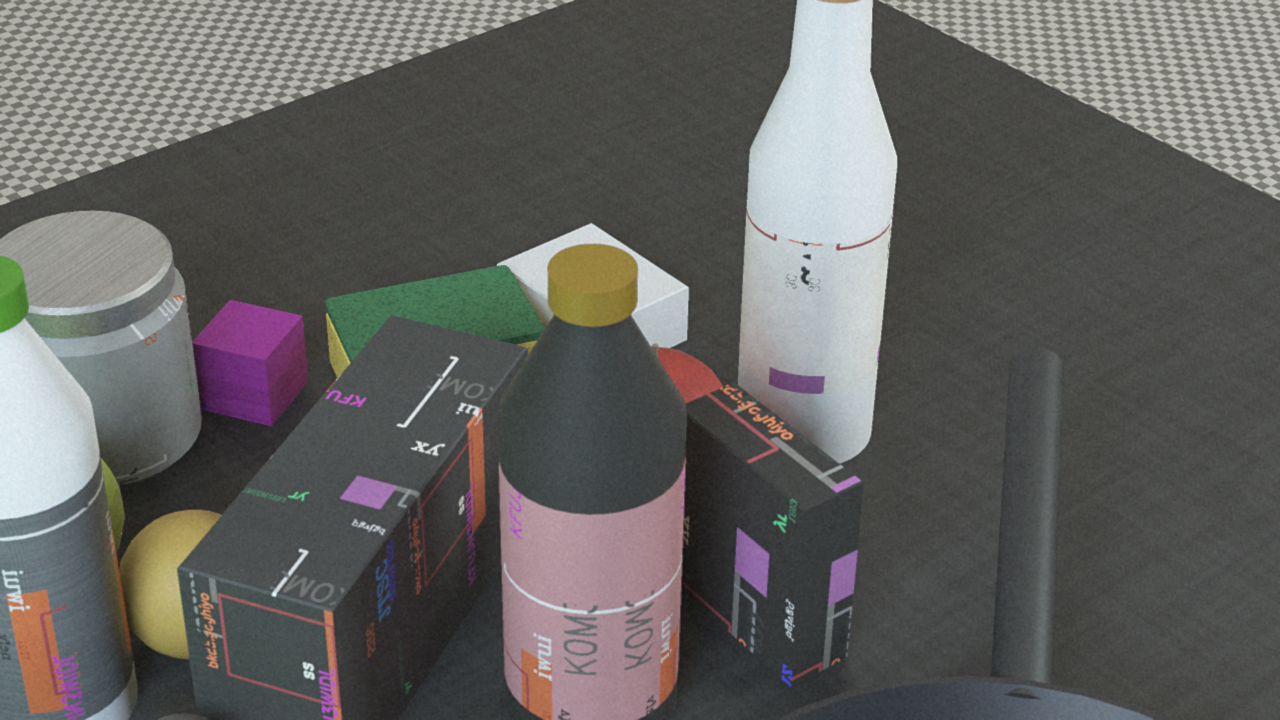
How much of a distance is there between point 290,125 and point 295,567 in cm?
47.6

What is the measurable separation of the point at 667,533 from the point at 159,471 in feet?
0.890

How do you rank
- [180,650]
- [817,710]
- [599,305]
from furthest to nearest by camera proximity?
1. [180,650]
2. [817,710]
3. [599,305]

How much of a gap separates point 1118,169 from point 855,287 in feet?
1.037

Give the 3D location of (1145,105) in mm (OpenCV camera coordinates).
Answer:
(634, -319, 2765)

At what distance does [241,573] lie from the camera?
75.6 centimetres

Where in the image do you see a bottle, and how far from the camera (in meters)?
(591,505), 0.741 meters

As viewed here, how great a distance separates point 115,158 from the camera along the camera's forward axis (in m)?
2.620

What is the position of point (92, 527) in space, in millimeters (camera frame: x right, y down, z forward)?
(-190, 58, 766)

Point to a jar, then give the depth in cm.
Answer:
(115, 331), 89.0 cm

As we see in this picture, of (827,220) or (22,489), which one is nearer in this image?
(22,489)

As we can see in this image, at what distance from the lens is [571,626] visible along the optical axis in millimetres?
773

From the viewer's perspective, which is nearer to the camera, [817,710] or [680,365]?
[817,710]

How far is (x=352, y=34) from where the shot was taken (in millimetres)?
2886

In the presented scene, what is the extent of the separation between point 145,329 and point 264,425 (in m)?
0.092

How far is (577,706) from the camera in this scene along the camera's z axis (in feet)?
2.611

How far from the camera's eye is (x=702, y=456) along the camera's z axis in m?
0.836

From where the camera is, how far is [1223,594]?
0.890 metres

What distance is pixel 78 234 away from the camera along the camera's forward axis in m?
0.920
